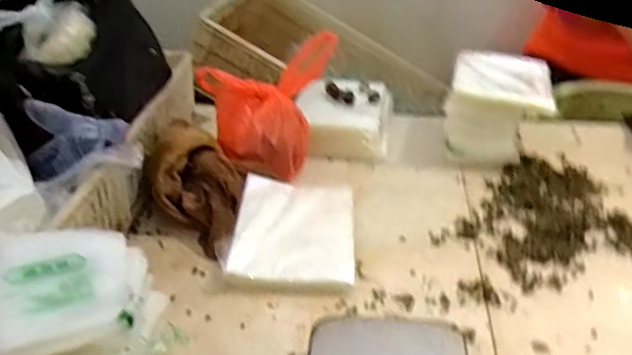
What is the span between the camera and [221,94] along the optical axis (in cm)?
90.1

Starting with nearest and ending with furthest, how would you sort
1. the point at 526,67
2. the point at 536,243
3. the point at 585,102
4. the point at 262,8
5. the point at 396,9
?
the point at 536,243 → the point at 526,67 → the point at 585,102 → the point at 262,8 → the point at 396,9

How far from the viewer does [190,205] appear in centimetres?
81.0

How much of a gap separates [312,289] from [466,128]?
1.351 ft

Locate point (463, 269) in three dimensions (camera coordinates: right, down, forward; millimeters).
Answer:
(181, 112, 749)

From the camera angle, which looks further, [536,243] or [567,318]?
[536,243]

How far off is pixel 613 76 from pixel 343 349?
1.098 meters

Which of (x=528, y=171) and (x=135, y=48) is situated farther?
(x=528, y=171)

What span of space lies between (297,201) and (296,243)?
9.5 centimetres

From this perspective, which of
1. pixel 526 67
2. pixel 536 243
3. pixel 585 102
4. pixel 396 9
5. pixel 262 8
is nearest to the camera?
pixel 536 243

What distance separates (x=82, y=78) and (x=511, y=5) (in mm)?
1568

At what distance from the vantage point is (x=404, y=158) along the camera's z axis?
100.7cm

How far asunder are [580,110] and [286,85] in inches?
31.06

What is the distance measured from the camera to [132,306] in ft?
1.633

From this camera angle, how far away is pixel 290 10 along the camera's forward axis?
1648 mm

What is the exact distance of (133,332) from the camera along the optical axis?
0.498 meters

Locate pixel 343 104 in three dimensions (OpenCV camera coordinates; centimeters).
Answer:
(4.9, -12.8, 106.9)

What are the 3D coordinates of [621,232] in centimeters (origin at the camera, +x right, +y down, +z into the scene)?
(40.7, 7.4, 81.3)

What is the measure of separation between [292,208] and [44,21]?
1.273 feet

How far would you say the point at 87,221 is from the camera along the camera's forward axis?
70.3cm

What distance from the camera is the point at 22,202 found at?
0.640 m

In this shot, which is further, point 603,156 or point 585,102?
point 585,102

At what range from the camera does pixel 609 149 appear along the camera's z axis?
1038 mm
